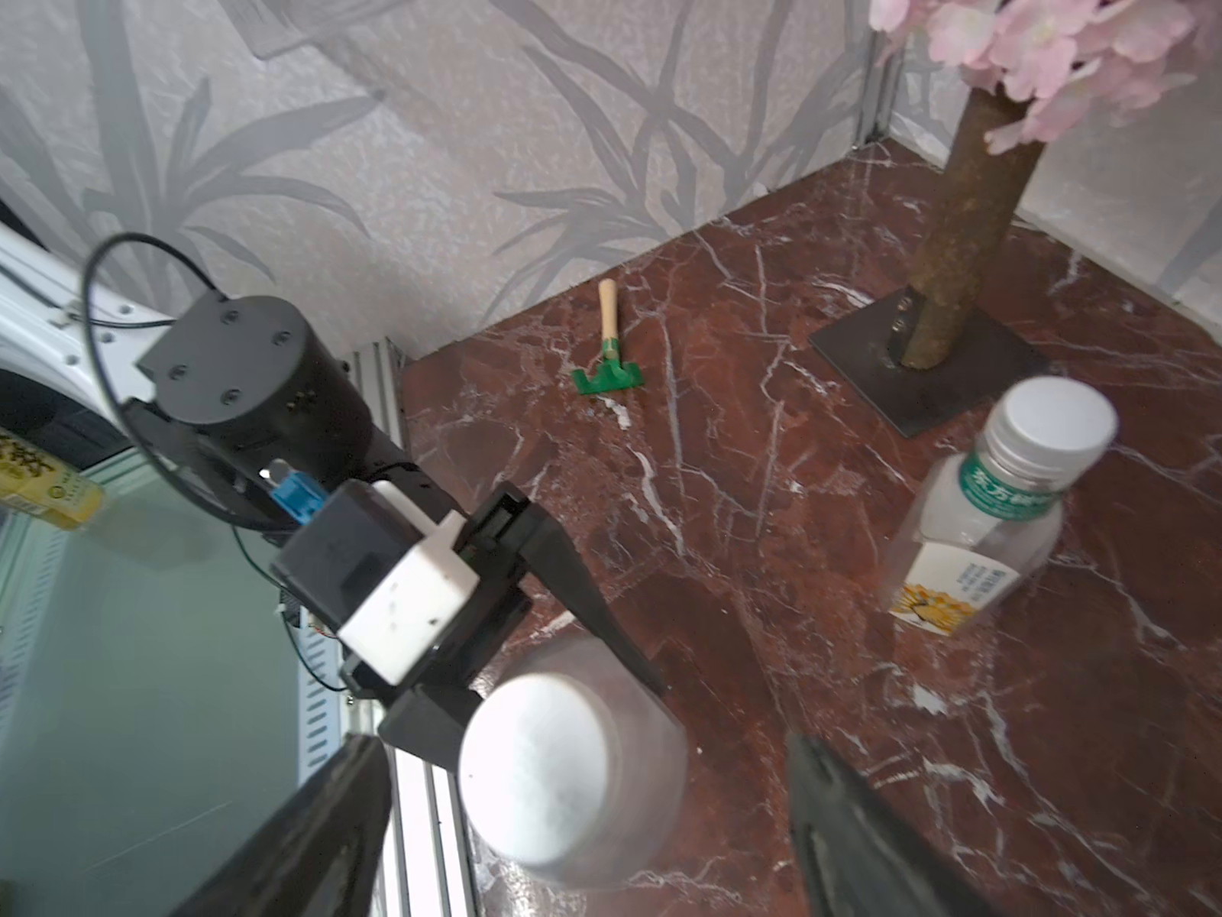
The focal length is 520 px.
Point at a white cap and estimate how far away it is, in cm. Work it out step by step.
Position in the image: (540, 750)
Edges: (461, 753), (611, 784)
Apparent size = √((611 − 461)² + (784 − 753)²) = 153 px
Actual size ≈ 3.8 cm
Depth = focal length × actual size / apparent size = 520 × 3.8 / 153 = 12.9 cm
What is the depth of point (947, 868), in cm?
6.5
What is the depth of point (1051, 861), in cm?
29.9
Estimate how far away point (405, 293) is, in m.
0.700
